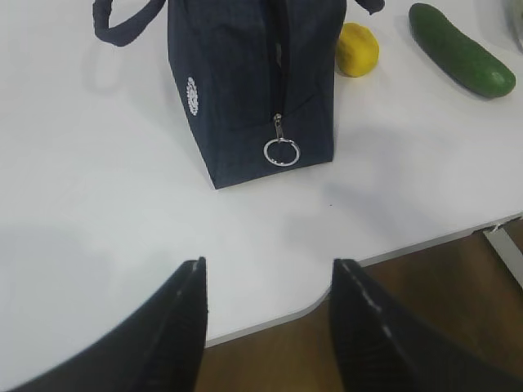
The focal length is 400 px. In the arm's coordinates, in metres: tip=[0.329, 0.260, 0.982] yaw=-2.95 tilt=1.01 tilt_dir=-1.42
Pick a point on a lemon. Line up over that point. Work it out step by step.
Lemon: at (359, 50)
Where the gripper would land: below the picture
Gap right in the picture ≈ 0.100 m
Gap up in the picture ≈ 0.317 m
Picture right, in the arm's axes = (cos(yaw), sin(yaw)) = (cos(-2.95), sin(-2.95)) = (-0.982, -0.190)
Picture up, in the arm's axes = (-sin(yaw), cos(yaw)) = (0.190, -0.982)
Move = gap right × picture right + gap up × picture up = 0.100 × (-0.982, -0.190) + 0.317 × (0.190, -0.982) = (-0.038, -0.330) m
New position = tip + move = (0.329, 0.260) + (-0.038, -0.330) = (0.291, -0.070) m
Distance to move = √((-0.038)² + (-0.330)²) = 0.332 m
Lined up to begin with (within 0.02 m)? 0.332 ≥ 0.02, so no
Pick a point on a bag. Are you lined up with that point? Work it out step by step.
Bag: at (250, 85)
Where the gripper would land: below the picture
Gap right in the picture ≈ -0.010 m
Gap up in the picture ≈ 0.179 m
Picture right, in the arm's axes = (cos(yaw), sin(yaw)) = (cos(-2.95), sin(-2.95)) = (-0.982, -0.190)
Picture up, in the arm's axes = (-sin(yaw), cos(yaw)) = (0.190, -0.982)
Move = gap right × picture right + gap up × picture up = -0.010 × (-0.982, -0.190) + 0.179 × (0.190, -0.982) = (0.044, -0.174) m
New position = tip + move = (0.329, 0.260) + (0.044, -0.174) = (0.373, 0.086) m
Distance to move = √(0.044² + (-0.174)²) = 0.179 m
Lined up (within 0.02 m)? 0.179 ≥ 0.02, so no
